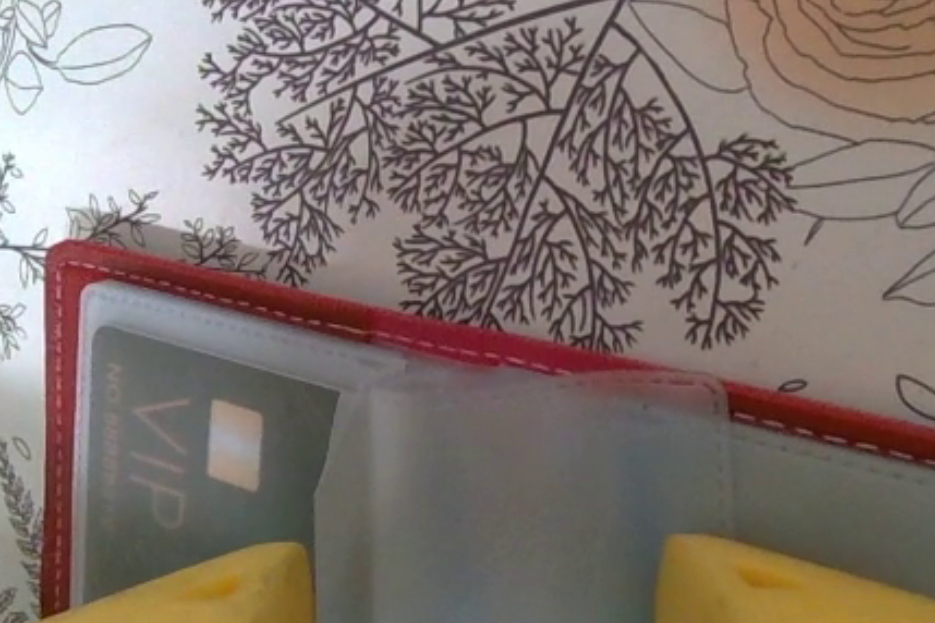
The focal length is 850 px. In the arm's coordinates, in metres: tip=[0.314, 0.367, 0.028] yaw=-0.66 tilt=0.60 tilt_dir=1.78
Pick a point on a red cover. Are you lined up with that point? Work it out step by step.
Red cover: at (77, 264)
Spot straight below the gripper: (490, 577)
Offset right in the image ≈ -0.071 m
Offset up in the image ≈ 0.032 m
Image right, in the arm's axes = (cos(yaw), sin(yaw)) = (cos(-0.66), sin(-0.66)) = (0.790, -0.613)
Image up, in the arm's axes = (-sin(yaw), cos(yaw)) = (0.613, 0.790)
Move = offset right × image right + offset up × image up = -0.071 × (0.790, -0.613) + 0.032 × (0.613, 0.790) = (-0.036, 0.069) m
New position = tip + move = (0.314, 0.367) + (-0.036, 0.069) = (0.278, 0.436) m
Length of the move = √((-0.036)² + 0.069²) = 0.078 m
Lined up (within 0.02 m)? 0.078 ≥ 0.02, so no
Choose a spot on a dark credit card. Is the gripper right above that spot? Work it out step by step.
Dark credit card: at (208, 445)
Spot straight below the gripper: (490, 577)
Offset right in the image ≈ -0.042 m
Offset up in the image ≈ 0.010 m
Image right, in the arm's axes = (cos(yaw), sin(yaw)) = (cos(-0.66), sin(-0.66)) = (0.790, -0.613)
Image up, in the arm's axes = (-sin(yaw), cos(yaw)) = (0.613, 0.790)
Move = offset right × image right + offset up × image up = -0.042 × (0.790, -0.613) + 0.010 × (0.613, 0.790) = (-0.027, 0.034) m
New position = tip + move = (0.314, 0.367) + (-0.027, 0.034) = (0.287, 0.401) m
Length of the move = √((-0.027)² + 0.034²) = 0.043 m
Lined up (within 0.02 m)? 0.043 ≥ 0.02, so no
